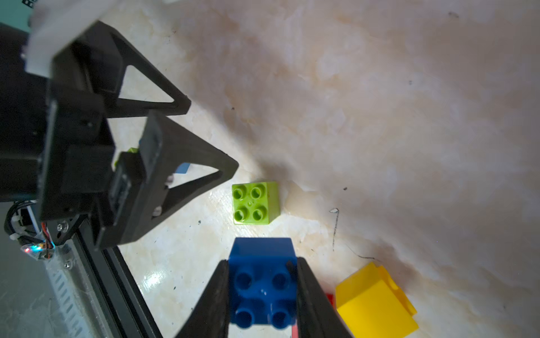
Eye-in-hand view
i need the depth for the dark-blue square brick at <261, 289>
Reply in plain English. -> The z-distance from the camera to the dark-blue square brick at <261, 289> is 0.086m.
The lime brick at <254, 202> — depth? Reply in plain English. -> From where the picture was taken, the lime brick at <254, 202> is about 0.158m away.
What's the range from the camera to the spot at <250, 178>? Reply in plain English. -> The camera is separated from the spot at <250, 178> by 0.200m.
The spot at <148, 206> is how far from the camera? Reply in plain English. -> The camera's distance to the spot at <148, 206> comes out to 0.095m.
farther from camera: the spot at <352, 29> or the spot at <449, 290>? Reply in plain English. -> Looking at the spot at <352, 29> and the spot at <449, 290>, the one further back is the spot at <352, 29>.
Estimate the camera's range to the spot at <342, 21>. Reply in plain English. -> Seen from the camera, the spot at <342, 21> lies at a depth of 0.183m.
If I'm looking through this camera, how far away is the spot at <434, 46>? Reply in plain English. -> From the viewpoint of this photo, the spot at <434, 46> is 0.157m away.
